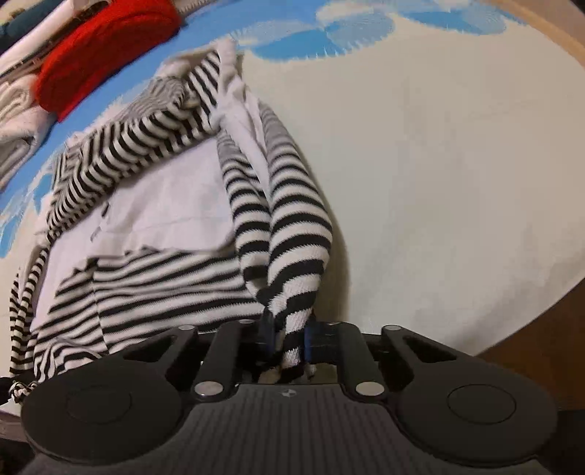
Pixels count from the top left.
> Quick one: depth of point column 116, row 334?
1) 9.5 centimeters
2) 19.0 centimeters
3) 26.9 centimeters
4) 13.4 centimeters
2) 19.0 centimeters
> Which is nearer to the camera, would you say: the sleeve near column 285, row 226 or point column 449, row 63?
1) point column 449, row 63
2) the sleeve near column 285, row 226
2) the sleeve near column 285, row 226
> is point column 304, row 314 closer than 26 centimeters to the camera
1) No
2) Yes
2) Yes
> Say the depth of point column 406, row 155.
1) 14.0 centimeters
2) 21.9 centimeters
2) 21.9 centimeters
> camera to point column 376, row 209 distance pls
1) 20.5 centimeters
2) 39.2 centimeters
1) 20.5 centimeters
